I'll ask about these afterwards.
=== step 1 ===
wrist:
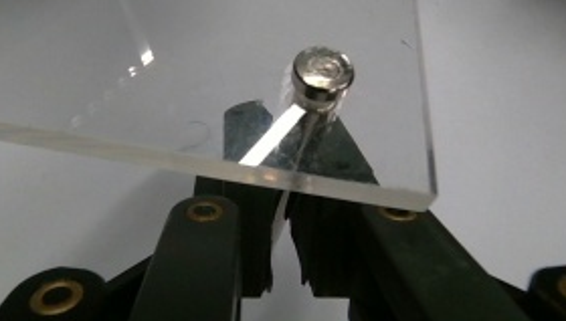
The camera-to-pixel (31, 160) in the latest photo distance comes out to 11cm.
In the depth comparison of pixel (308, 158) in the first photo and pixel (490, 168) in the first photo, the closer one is pixel (308, 158) in the first photo.
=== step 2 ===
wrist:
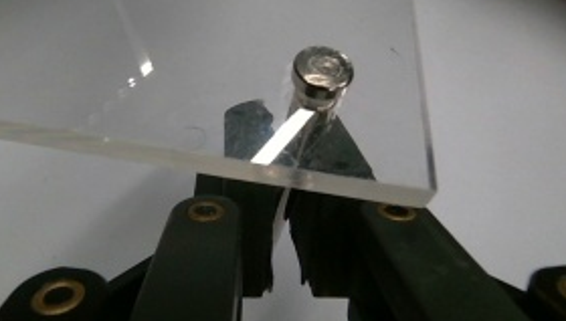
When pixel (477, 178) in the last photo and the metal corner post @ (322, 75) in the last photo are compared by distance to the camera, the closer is the metal corner post @ (322, 75) in the last photo.
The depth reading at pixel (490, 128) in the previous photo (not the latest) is 18cm.
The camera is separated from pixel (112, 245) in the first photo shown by 11cm.
